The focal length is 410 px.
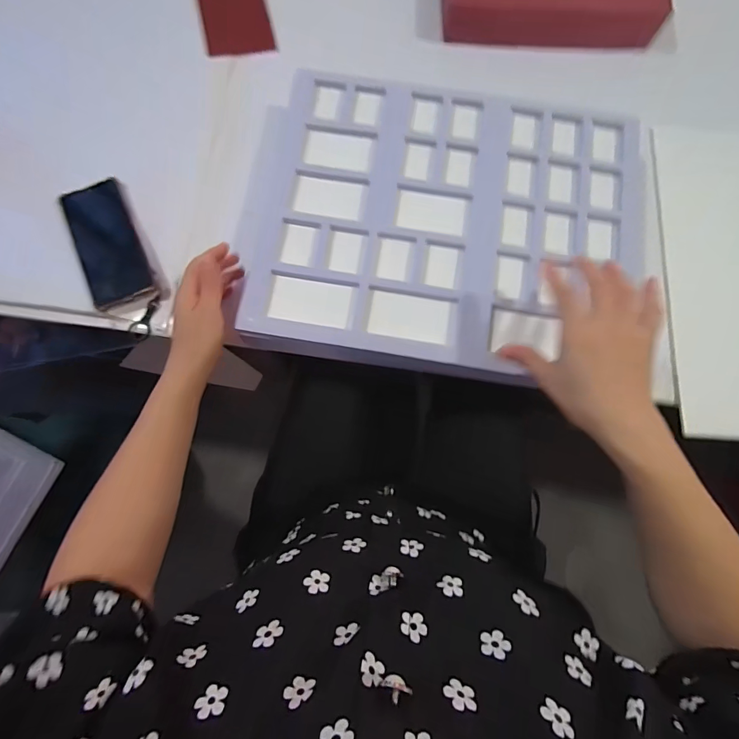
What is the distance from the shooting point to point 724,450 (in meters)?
1.274

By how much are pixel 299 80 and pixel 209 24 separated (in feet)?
0.670

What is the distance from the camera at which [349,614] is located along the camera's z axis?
24.9cm

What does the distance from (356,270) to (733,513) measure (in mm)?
1511

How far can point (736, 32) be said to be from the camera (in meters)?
0.703

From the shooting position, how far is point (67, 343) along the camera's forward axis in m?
1.157

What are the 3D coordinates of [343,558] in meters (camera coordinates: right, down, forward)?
(-0.018, 0.128, 0.279)

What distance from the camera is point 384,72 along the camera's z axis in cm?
62.5

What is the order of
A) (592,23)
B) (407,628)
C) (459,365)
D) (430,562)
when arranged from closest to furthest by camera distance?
(407,628) < (430,562) < (459,365) < (592,23)

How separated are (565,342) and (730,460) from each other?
52.53 inches

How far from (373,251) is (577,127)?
1.013 ft

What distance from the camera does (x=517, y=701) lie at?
205 millimetres

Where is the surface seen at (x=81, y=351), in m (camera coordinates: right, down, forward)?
(-0.832, -0.051, 1.193)

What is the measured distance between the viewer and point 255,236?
485mm

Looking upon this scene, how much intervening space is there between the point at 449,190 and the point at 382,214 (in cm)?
8.9

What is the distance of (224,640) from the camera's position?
0.238 metres

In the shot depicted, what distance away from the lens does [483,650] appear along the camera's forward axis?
22.9 centimetres

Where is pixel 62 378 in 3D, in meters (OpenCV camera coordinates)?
(-0.904, 0.027, 1.216)

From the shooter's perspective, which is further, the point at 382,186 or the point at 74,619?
the point at 382,186

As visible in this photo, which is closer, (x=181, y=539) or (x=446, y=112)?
(x=446, y=112)

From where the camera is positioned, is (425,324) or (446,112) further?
(446,112)

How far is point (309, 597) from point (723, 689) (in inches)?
10.46

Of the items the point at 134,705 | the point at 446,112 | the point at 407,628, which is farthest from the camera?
the point at 446,112
